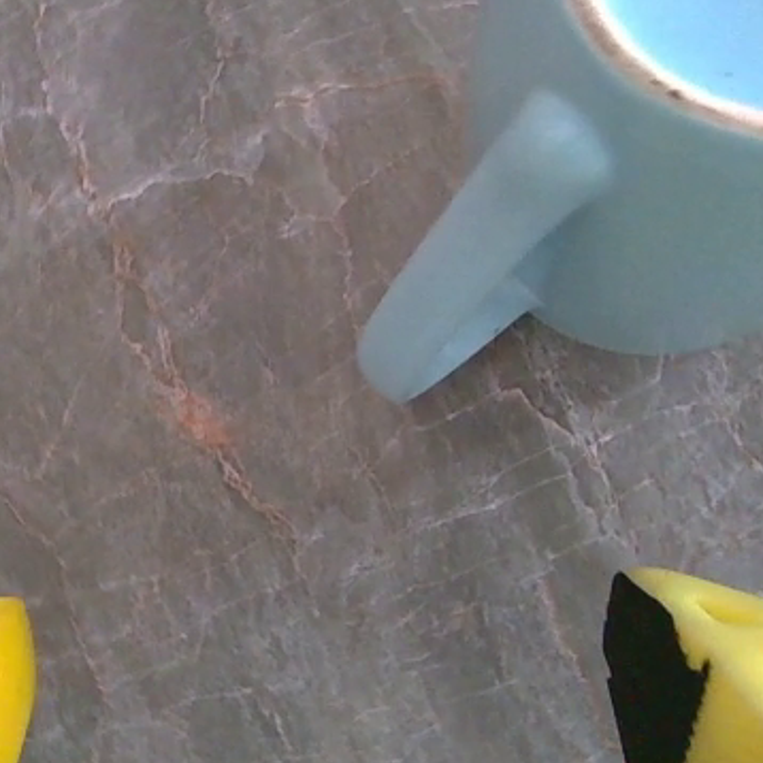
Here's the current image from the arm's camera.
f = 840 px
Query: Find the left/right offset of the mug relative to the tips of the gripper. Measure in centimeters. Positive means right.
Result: +4.5
